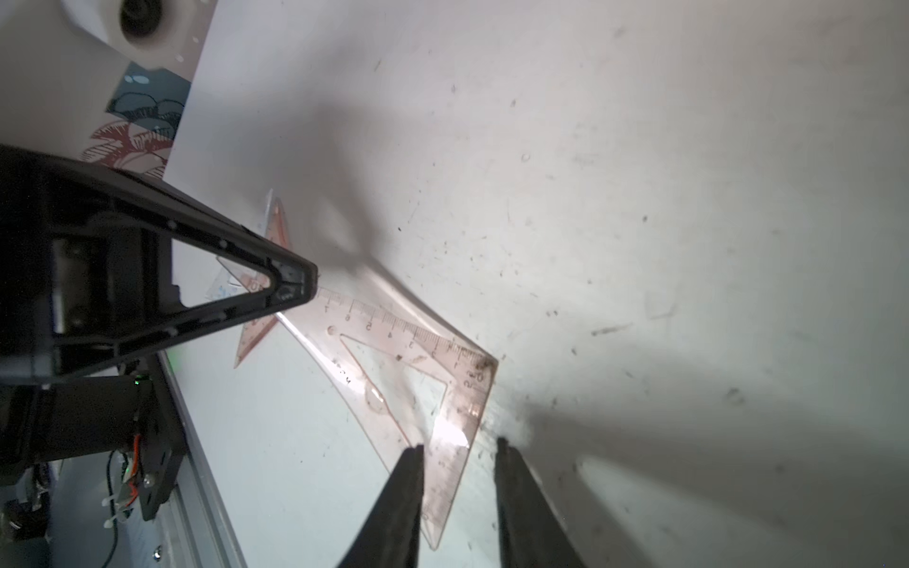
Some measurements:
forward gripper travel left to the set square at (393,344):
5 centimetres
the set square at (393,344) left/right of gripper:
left
